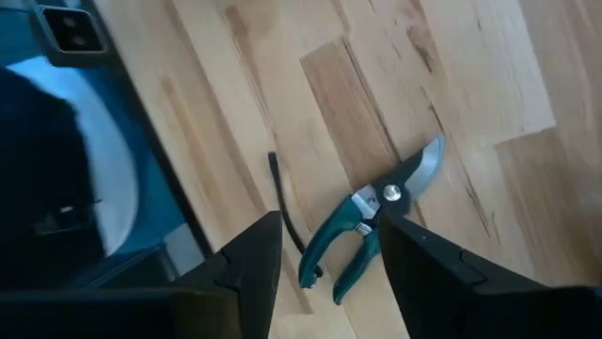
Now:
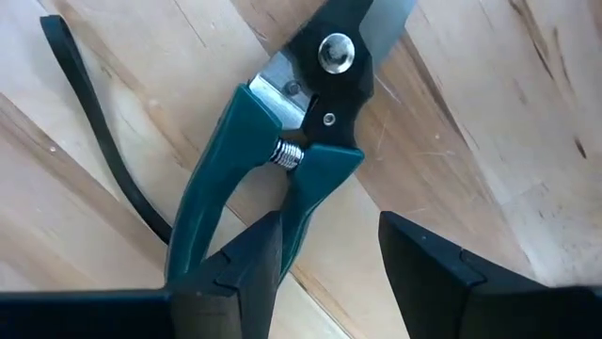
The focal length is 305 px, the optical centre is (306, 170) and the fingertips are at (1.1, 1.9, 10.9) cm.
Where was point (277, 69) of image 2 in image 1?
[365, 191]
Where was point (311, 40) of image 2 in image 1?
[381, 184]
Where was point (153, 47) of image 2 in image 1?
[302, 163]
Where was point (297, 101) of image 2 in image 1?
[373, 206]
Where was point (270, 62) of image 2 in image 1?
[362, 188]
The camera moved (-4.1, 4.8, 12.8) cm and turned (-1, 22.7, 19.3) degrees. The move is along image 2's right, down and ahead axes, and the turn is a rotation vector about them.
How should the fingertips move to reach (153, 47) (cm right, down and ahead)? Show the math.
Match in image 1: (302, 163)
Lens distortion: small
Corrected for the turn = (302, 163) rotated by (1, -22.7, -19.3) degrees = (173, 180)
Disparity in y = 180 − 47 = 133 px
Pixels from centre = 180 − 170 = 10 px
Depth = (focal length × move down − pixels from centre × move ahead) / disparity = (305 × 4.8 − 10 × 12.8) / 133 = (1464 − 128) / 133 = 1336 / 133 = 10.0 cm
Right of the camera = (x − centre x) × depth / focal length = (153 − 306) × 10.0 / 305 = -5.0 cm
Down from the camera = (y − centre y) × depth / focal length = (47 − 170) × 10.0 / 305 = -4.0 cm
From the fingertips = (right, down, depth) − fingertips = (-5.0, -4.0, 10.0) − (1.1, 1.9, 10.9) = (-6.1, -5.9, -0.9) cm
Is that point where the fingertips would close? no
